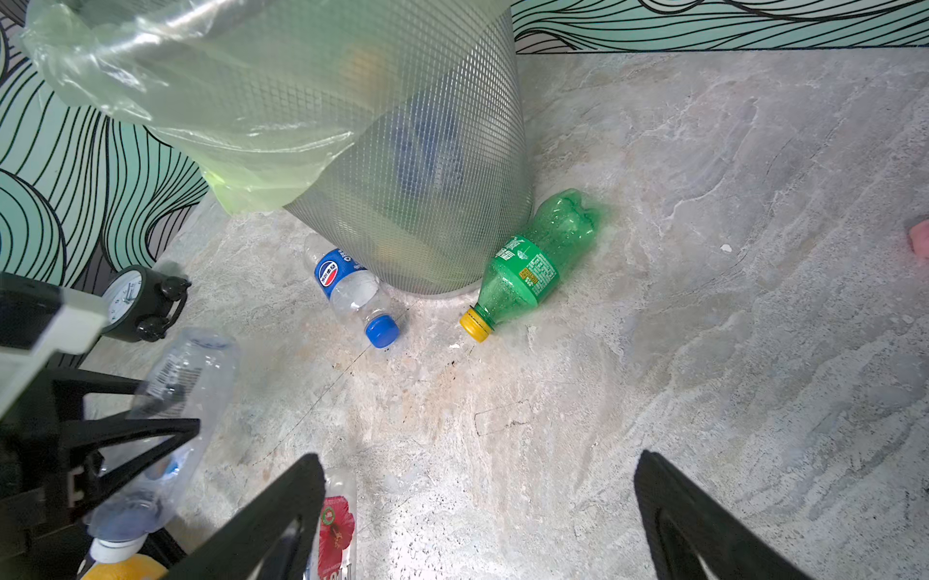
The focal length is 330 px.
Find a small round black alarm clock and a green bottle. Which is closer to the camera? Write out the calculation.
Small round black alarm clock: pixel (143, 293), depth ~ 46.9 cm
Green bottle: pixel (543, 250), depth ~ 30.2 cm
Depths: 30.2 < 46.9
Closer: green bottle
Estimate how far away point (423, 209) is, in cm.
24.2
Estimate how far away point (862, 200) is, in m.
0.285
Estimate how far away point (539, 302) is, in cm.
30.0
